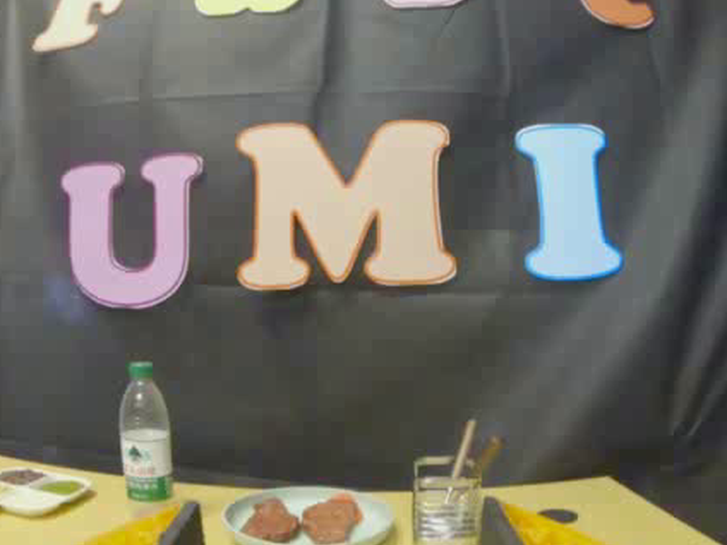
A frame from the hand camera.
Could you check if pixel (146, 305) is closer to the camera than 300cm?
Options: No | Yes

Yes

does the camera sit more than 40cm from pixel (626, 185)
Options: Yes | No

Yes

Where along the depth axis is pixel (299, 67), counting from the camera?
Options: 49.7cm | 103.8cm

103.8cm

